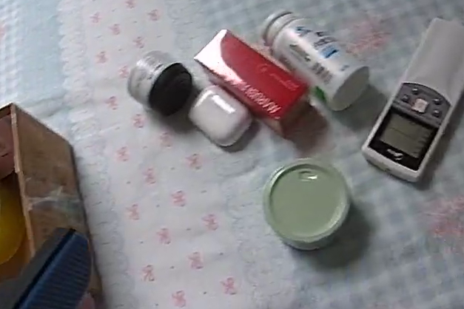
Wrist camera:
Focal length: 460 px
**Compared with the cardboard box seen at <29, 149>, is the white remote further right or left in the photo?**
Right.

**To put the white-lidded jar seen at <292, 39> at the cardboard box seen at <29, 149>, which way in the frame must it move? Answer with up or down.**
Down.

**Fingers open to 10 cm. Is the white-lidded jar narrow enough for them? Yes or no?**
Yes.

**Considering only the image's vertical axis, to reach the white remote, which way does the white-lidded jar need to move?**
Down.

**In the photo, is the white remote further right or further left than the white-lidded jar?**
Right.

